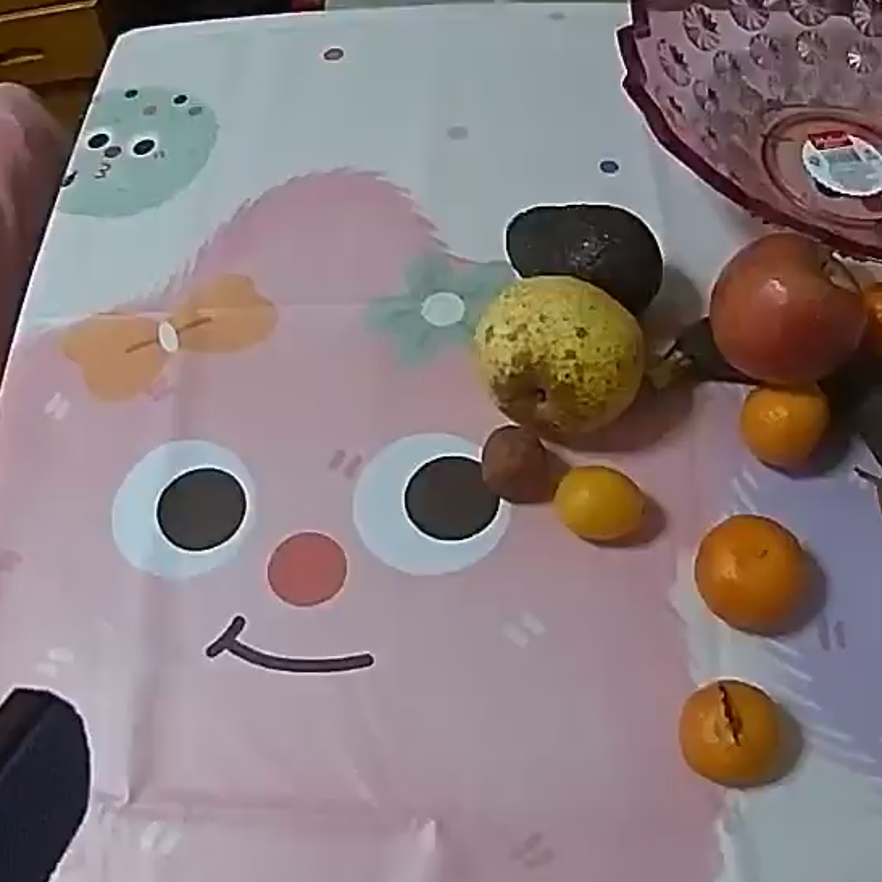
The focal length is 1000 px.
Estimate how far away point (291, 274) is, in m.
0.50
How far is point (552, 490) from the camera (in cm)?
42.9
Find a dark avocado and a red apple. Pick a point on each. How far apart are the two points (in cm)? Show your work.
Dark avocado: at (584, 252), depth ≈ 44.3 cm
Red apple: at (790, 308), depth ≈ 38.3 cm
Gap across the image ≈ 8.4 cm
Depth gap = 44.3 - 38.3 = 6.0 cm
Straight-line distance = √(gap across the image² + depth gap²) = √(8.4² + 6.0²) = 10.3 cm
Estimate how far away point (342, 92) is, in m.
0.58
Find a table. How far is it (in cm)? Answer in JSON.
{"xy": [371, 877], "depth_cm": 34.7}
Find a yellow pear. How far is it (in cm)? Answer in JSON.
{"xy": [557, 353], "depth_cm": 40.2}
